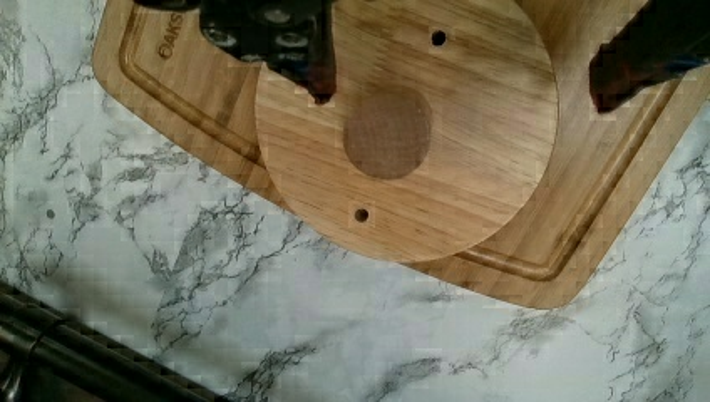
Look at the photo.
* **measured depth of the surface at (596, 377):** 302 mm
* **the surface at (416, 345) z distance from camera:** 314 mm
* **3D dist the surface at (10, 334) to the surface at (521, 168):** 256 mm
* **more distant of the surface at (519, 379) / the surface at (521, 168):** the surface at (519, 379)
* **real distance the surface at (596, 377) to the surface at (416, 345):** 106 mm
* **camera-to-surface at (248, 101) distance:** 277 mm
